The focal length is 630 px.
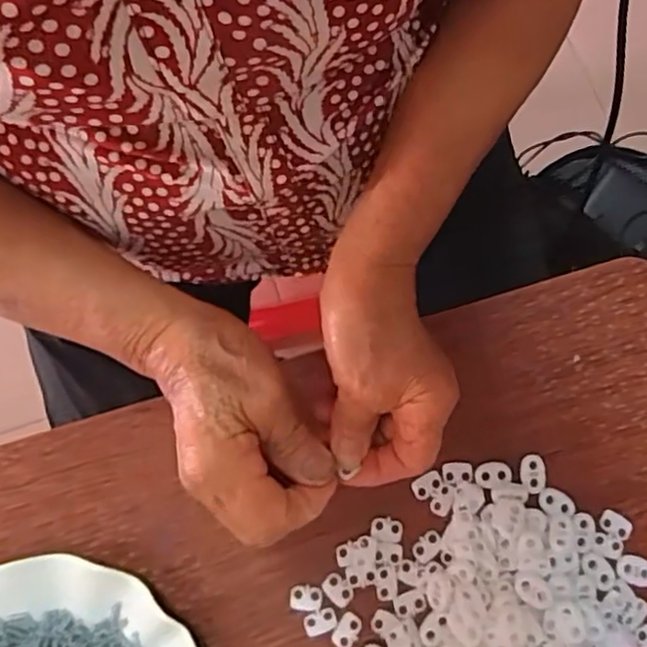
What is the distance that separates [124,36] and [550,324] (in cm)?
31.3

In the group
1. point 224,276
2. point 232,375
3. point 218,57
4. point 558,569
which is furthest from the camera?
point 224,276

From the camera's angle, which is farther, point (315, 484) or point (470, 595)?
point (470, 595)

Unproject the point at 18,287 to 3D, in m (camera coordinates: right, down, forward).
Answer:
(-0.141, -0.021, 0.323)

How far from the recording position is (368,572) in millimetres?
410

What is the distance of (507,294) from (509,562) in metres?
0.167

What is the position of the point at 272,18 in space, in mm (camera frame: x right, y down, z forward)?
(-20, -118, 233)

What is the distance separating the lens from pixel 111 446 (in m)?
0.453

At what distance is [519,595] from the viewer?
0.381 m

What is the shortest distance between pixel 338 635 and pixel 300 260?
0.228m

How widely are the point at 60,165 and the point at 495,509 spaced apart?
0.309m

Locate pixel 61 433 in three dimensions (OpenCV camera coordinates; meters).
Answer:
(-0.167, 0.067, 0.461)

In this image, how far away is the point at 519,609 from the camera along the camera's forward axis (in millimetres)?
375

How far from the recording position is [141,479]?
1.458 feet

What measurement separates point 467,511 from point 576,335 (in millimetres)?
133

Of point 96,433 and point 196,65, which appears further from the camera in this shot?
point 96,433

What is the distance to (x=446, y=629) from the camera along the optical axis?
39.0 centimetres

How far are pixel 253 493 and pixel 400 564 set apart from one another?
14.5cm

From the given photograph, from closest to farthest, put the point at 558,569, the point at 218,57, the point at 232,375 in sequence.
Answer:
the point at 218,57 < the point at 232,375 < the point at 558,569

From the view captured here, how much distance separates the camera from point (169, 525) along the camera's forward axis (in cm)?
43.8

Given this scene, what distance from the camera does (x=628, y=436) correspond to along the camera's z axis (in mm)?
406

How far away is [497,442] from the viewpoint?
1.339 feet
